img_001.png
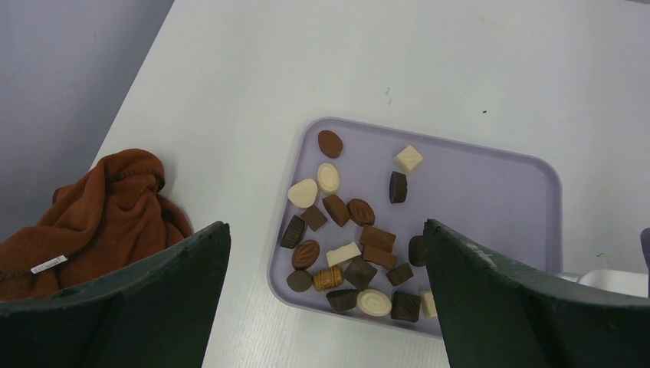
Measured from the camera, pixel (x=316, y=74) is 437 mm away.
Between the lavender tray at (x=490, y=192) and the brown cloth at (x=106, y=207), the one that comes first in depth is the brown cloth.
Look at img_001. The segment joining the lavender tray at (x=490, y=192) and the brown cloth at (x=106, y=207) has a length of 408 mm.
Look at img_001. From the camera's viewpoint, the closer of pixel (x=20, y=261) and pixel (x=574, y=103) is pixel (x=20, y=261).
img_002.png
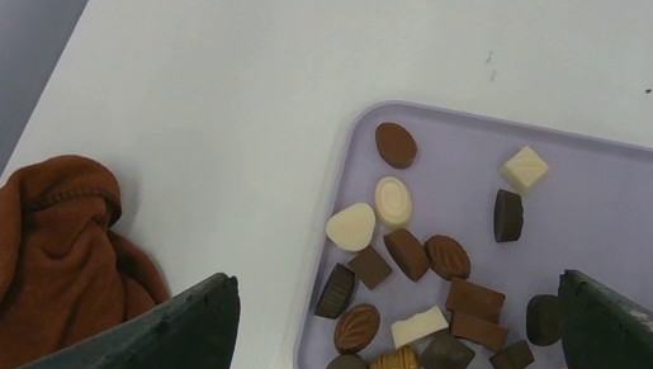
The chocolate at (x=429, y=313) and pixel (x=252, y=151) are 175 mm apart.
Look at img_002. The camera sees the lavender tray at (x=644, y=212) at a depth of 363 mm.
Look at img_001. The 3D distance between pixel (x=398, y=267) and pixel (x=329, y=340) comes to 102 mm.
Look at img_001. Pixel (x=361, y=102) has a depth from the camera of 424 mm.
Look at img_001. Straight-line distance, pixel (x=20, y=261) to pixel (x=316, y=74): 358 mm.
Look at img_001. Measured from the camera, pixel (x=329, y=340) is 335 mm away.
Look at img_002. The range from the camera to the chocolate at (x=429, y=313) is 337 mm.
